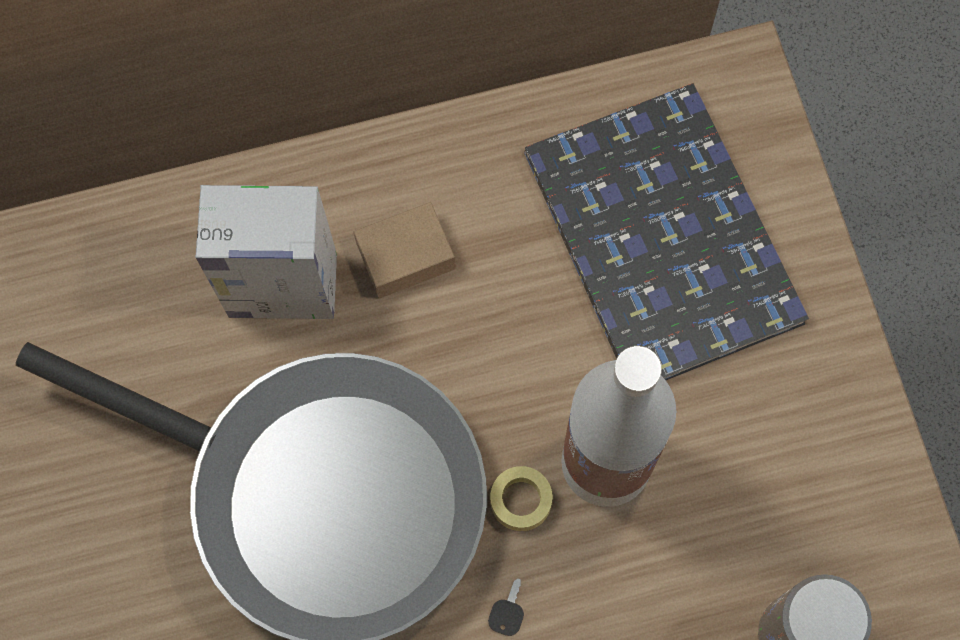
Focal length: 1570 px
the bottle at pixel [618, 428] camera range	3.6 feet.
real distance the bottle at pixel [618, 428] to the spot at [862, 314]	1.2 feet.
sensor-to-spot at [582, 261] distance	4.5 feet.
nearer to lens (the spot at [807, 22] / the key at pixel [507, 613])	The key at pixel [507, 613].
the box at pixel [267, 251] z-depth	4.0 feet.
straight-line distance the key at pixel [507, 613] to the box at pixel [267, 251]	1.2 feet.
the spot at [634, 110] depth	4.6 feet.
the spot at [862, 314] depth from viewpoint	4.5 feet.
